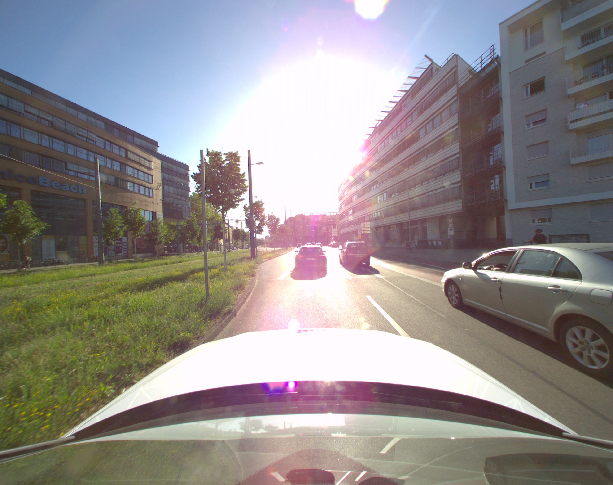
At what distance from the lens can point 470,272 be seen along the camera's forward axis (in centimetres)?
463

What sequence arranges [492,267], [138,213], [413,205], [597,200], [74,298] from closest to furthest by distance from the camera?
[492,267] → [74,298] → [597,200] → [138,213] → [413,205]

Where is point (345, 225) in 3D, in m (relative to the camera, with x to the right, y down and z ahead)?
(11.03, -4.81, 73.10)

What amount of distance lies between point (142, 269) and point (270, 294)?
59.5ft

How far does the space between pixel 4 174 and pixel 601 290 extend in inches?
1972

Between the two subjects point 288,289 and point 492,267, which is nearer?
point 492,267

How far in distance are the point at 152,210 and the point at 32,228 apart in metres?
31.0

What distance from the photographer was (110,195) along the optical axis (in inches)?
1662

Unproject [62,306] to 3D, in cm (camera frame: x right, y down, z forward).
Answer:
(-583, 151, 539)

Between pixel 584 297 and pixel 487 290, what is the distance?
1.51m

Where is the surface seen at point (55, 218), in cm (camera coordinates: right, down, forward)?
(-3806, -329, 3422)

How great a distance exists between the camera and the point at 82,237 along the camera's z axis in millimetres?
37576

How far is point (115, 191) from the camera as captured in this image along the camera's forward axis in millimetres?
43387

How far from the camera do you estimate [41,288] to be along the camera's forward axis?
10.7 m

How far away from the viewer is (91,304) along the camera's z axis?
20.9ft

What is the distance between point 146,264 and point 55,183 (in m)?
27.0

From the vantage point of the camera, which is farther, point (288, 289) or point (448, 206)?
point (448, 206)

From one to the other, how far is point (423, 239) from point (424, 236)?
239 cm

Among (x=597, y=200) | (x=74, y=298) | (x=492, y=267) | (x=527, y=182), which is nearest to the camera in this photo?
(x=492, y=267)

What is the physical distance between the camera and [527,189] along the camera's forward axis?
2085 centimetres

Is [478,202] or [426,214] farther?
[426,214]

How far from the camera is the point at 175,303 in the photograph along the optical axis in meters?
5.35

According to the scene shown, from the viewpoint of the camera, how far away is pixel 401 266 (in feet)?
47.1
